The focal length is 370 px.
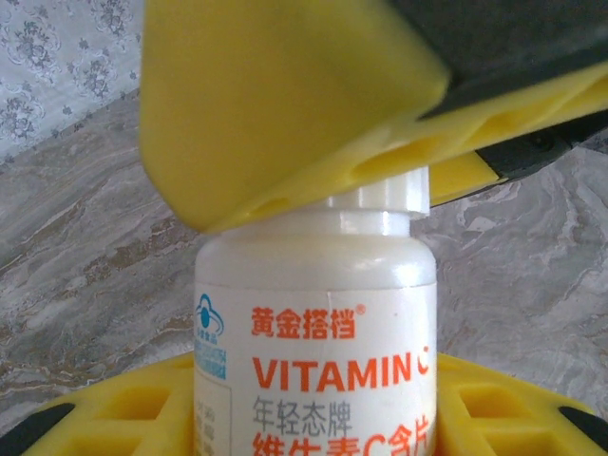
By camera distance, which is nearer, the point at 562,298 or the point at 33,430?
the point at 33,430

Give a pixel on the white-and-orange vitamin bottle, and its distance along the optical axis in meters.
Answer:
(313, 332), 0.053 meters

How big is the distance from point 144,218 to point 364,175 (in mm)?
383

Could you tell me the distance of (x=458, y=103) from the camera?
2.9cm

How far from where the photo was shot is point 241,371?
0.06 m

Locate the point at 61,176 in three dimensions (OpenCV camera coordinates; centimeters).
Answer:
(-28.3, -6.0, 42.2)

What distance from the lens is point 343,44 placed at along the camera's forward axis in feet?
0.09

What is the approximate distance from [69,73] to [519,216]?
575 millimetres

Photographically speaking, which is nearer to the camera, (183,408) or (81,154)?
(183,408)

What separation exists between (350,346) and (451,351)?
0.942 ft

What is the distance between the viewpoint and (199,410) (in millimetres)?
61

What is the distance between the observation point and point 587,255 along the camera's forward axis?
38.1 centimetres

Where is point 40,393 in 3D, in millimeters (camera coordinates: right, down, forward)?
(-194, 120, 267)

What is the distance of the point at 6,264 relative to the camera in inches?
13.34

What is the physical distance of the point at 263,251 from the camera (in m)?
0.06

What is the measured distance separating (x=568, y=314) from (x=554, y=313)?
0.01 m

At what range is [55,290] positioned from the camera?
324mm

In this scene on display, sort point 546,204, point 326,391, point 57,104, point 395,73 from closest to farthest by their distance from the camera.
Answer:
point 395,73, point 326,391, point 546,204, point 57,104
